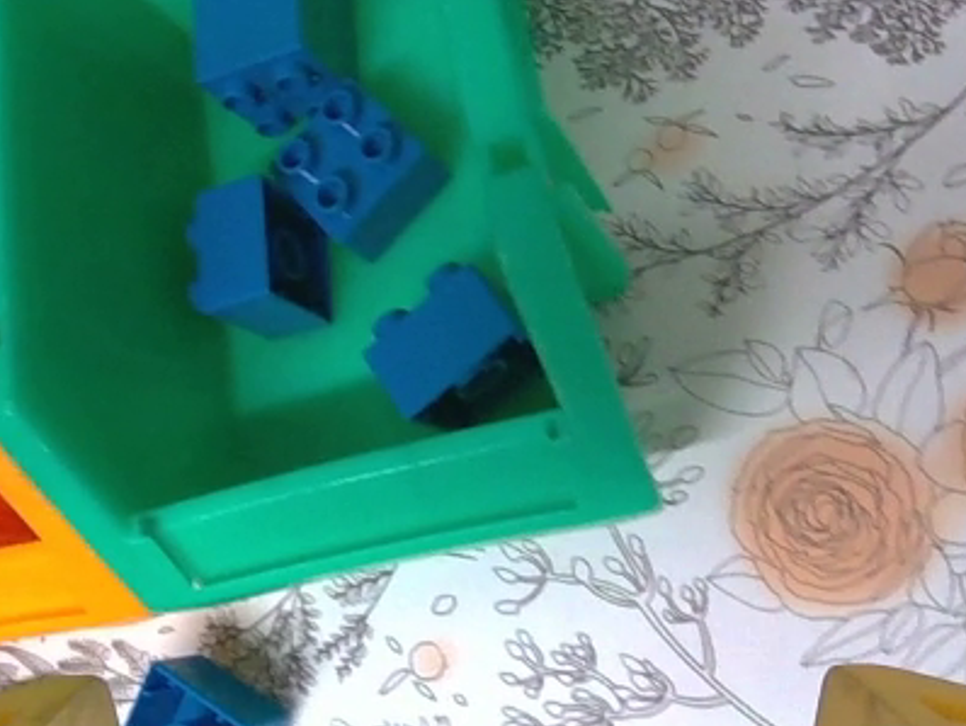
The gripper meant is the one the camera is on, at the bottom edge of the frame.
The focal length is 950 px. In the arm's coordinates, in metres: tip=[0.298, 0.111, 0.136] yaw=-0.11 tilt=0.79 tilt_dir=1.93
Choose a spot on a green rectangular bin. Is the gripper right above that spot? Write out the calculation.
Green rectangular bin: pixel (224, 462)
Spot straight below the gripper: (699, 648)
Gap right in the picture ≈ -0.113 m
Gap up in the picture ≈ 0.045 m
Picture right, in the arm's axes = (cos(yaw), sin(yaw)) = (cos(-0.11), sin(-0.11)) = (0.994, -0.110)
Picture up, in the arm's axes = (-sin(yaw), cos(yaw)) = (0.110, 0.994)
Move = gap right · picture right + gap up · picture up = -0.113 · (0.994, -0.110) + 0.045 · (0.110, 0.994) = (-0.107, 0.057) m
New position = tip + move = (0.298, 0.111) + (-0.107, 0.057) = (0.191, 0.168) m
Distance to move = √((-0.107)² + 0.057²) = 0.121 m
Lined up (within 0.02 m)? 0.121 ≥ 0.02, so no
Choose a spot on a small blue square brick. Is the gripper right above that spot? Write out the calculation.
Small blue square brick: pixel (360, 173)
Spot straight below the gripper: (699, 648)
Gap right in the picture ≈ -0.069 m
Gap up in the picture ≈ 0.111 m
Picture right, in the arm's axes = (cos(yaw), sin(yaw)) = (cos(-0.11), sin(-0.11)) = (0.994, -0.110)
Picture up, in the arm's axes = (-sin(yaw), cos(yaw)) = (0.110, 0.994)
Move = gap right · picture right + gap up · picture up = -0.069 · (0.994, -0.110) + 0.111 · (0.110, 0.994) = (-0.056, 0.118) m
New position = tip + move = (0.298, 0.111) + (-0.056, 0.118) = (0.242, 0.229) m
Distance to move = √((-0.056)² + 0.118²) = 0.131 m
Lined up (within 0.02 m)? 0.131 ≥ 0.02, so no
